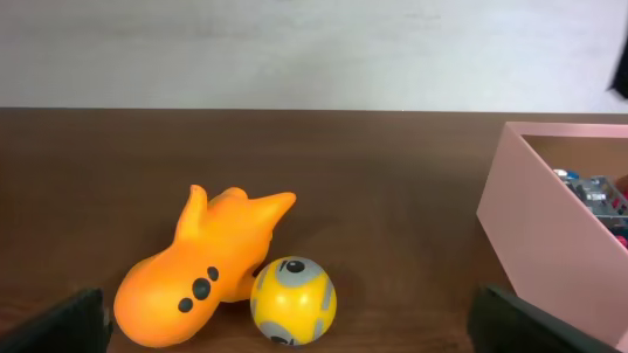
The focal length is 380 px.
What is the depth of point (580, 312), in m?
0.228
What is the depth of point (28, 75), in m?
0.610
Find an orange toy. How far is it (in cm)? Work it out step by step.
Position in the image: (195, 276)
Endpoints: (144, 345), (251, 200)
Size in pixels = sqrt((251 - 144)^2 + (345 - 200)^2) = 180 px
Physical size ≈ 12.7 cm
Distance from the camera = focal length * physical size / size in pixels = 380 * 12.7 / 180 = 26.8 cm
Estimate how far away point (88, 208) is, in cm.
39.6
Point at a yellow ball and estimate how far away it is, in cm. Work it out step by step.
Position in the image: (292, 299)
Endpoints: (293, 257), (293, 345)
Size in pixels = 345 - 257 = 88 px
Physical size ≈ 5.5 cm
Distance from the camera = focal length * physical size / size in pixels = 380 * 5.5 / 88 = 23.8 cm
